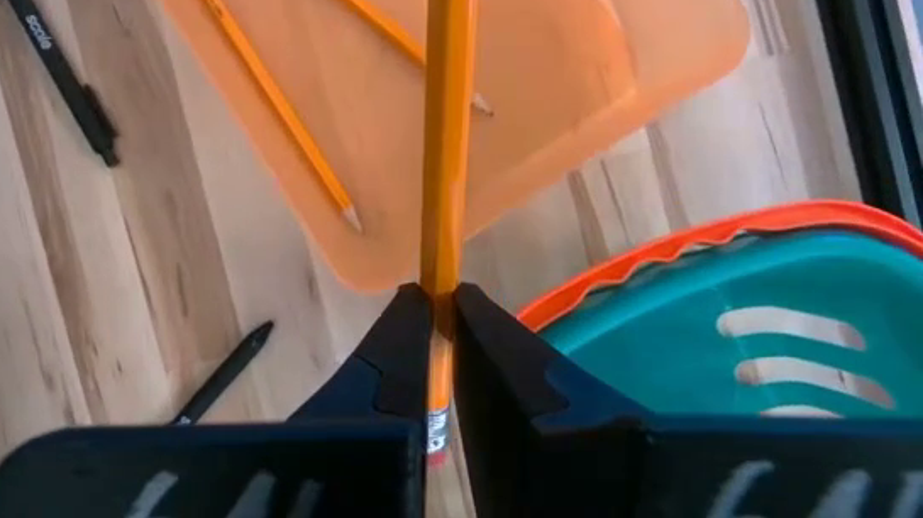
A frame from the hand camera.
left/right distance from the fingertips to the teal basket at x=766, y=325
a) right by 175 mm b) left by 175 mm
-> a)
my fingertips and the orange tray at x=612, y=17: how far apart?
a) 121 mm b) 40 mm c) 212 mm d) 69 mm
-> c)
How far to the side of the end effector does the pen at x=78, y=93 lie?
a) left by 163 mm b) right by 163 mm
-> a)
Operator here: in the gripper camera, should I jog up or down to aim at the pen at x=78, y=93?
a) down b) up
-> b)
